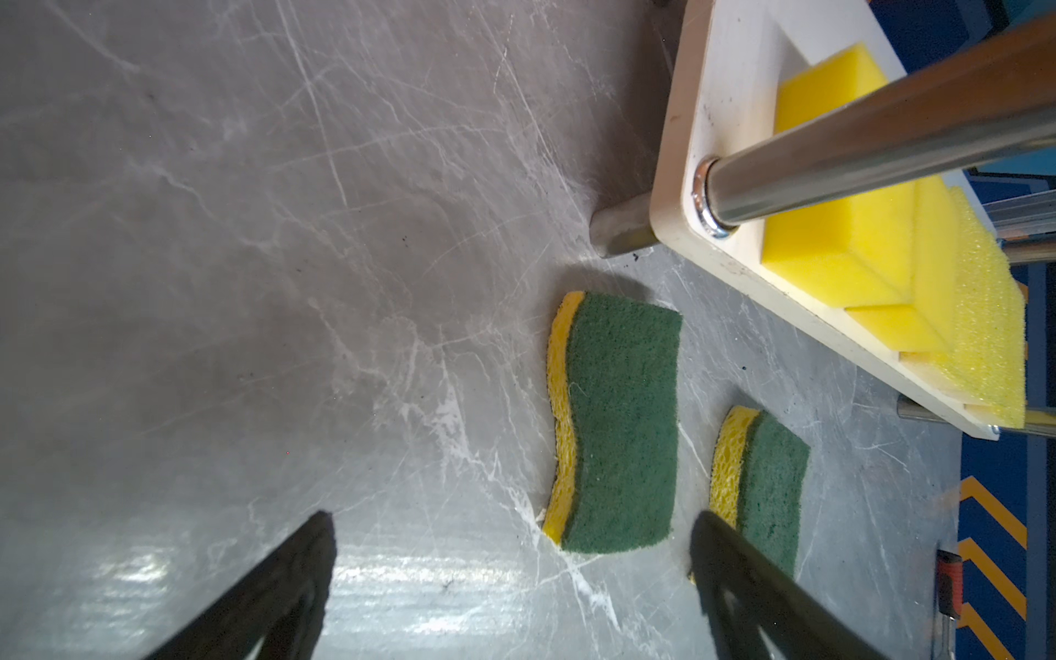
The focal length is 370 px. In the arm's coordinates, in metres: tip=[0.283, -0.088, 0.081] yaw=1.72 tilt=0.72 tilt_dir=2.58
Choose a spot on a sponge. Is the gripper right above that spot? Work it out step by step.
Sponge: at (614, 337)
Spot straight below the gripper: (427, 462)
Offset right in the image ~ 0.082 m
Offset up in the image ~ 0.048 m
Image right, in the arm's axes = (cos(yaw), sin(yaw)) = (cos(1.72), sin(1.72)) = (-0.149, 0.989)
Image up, in the arm's axes = (-sin(yaw), cos(yaw)) = (-0.989, -0.149)
Move = offset right * image right + offset up * image up = 0.082 * (-0.149, 0.989) + 0.048 * (-0.989, -0.149) = (-0.060, 0.074) m
Target = tip + move = (0.283, -0.088) + (-0.060, 0.074) = (0.223, -0.014) m
Length of the move = sqrt((-0.060)**2 + 0.074**2) = 0.095 m
Lined up (within 0.02 m)? 0.095 >= 0.02, so no
